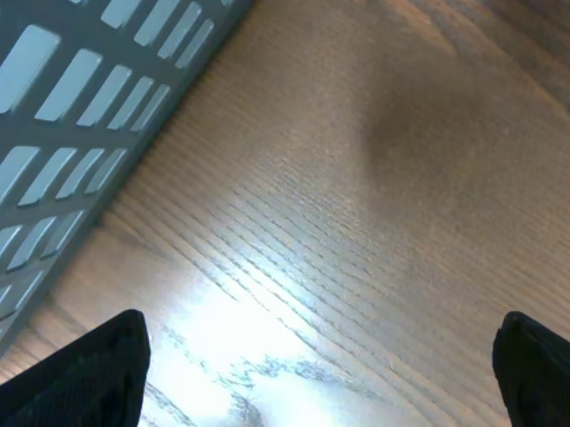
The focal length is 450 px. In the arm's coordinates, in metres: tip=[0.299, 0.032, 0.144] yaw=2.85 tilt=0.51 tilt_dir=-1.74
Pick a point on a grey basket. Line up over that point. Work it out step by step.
Grey basket: at (53, 28)
Spot straight below the gripper: (334, 252)
Error right in the picture ≈ -0.071 m
Error up in the picture ≈ 0.075 m
Picture right, in the arm's axes = (cos(yaw), sin(yaw)) = (cos(2.85), sin(2.85)) = (-0.958, 0.287)
Picture up, in the arm's axes = (-sin(yaw), cos(yaw)) = (-0.287, -0.958)
Move = error right * picture right + error up * picture up = -0.071 * (-0.958, 0.287) + 0.075 * (-0.287, -0.958) = (0.046, -0.092) m
Target = tip + move = (0.299, 0.032) + (0.046, -0.092) = (0.345, -0.060) m
Length of the move = sqrt(0.046^2 + (-0.092)^2) = 0.103 m
Lined up to begin with (within 0.02 m)? 0.103 >= 0.02, so no
